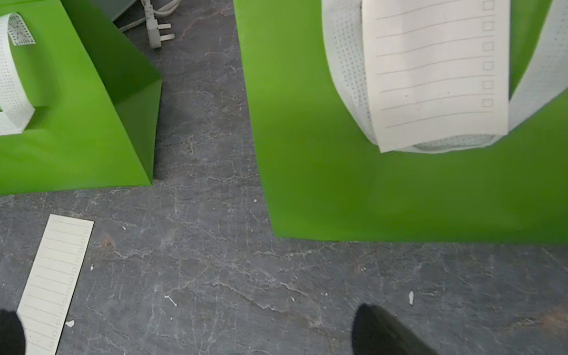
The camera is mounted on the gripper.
Query: How far from the surface at (x=82, y=3) is the surface at (x=260, y=67)? Report lengths in cm.
Result: approx. 17.6 cm
Query: Determine whether the surface at (x=310, y=104) or the surface at (x=420, y=287) is closer to the camera.
Result: the surface at (x=310, y=104)
Query: What's the distance from my viewpoint to the surface at (x=82, y=3)? Report lengths in cm.
Result: approx. 25.3 cm
Query: Give the depth of the surface at (x=201, y=354) relative to the camera. Report lengths in cm.
Result: approx. 33.1 cm
Query: Distance from the surface at (x=420, y=287) to the surface at (x=201, y=354)? Report lengths in cm.
Result: approx. 19.0 cm
Query: Compute the norm of the vector from the surface at (x=429, y=233) to the surface at (x=352, y=271). Report lengths in cm.
Result: approx. 7.8 cm
Query: Which is further into the scene, the surface at (x=352, y=271) or the surface at (x=429, y=233)?
Result: the surface at (x=352, y=271)
Query: distance from camera to the surface at (x=260, y=67)? Report lengths in cm.
Result: approx. 21.0 cm
